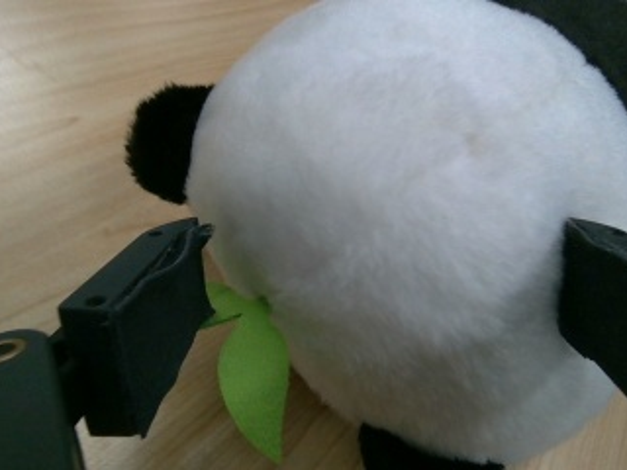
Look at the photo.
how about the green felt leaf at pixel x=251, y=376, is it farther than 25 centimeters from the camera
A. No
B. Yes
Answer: A
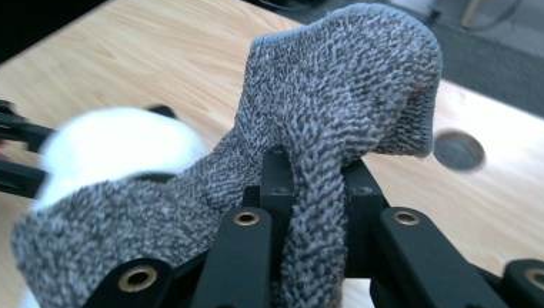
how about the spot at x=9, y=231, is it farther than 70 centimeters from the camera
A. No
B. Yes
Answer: A
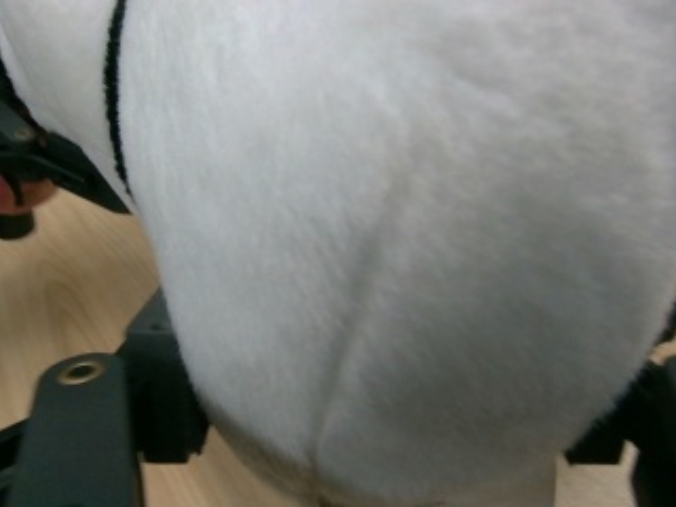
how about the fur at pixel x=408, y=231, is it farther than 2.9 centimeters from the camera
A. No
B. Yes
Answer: B
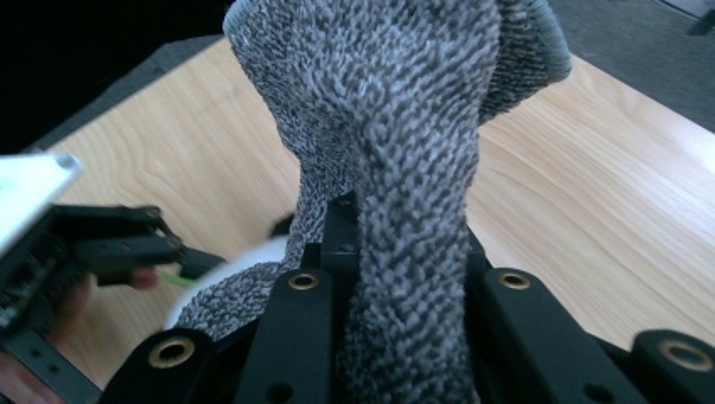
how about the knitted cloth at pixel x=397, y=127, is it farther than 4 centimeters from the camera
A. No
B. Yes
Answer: B
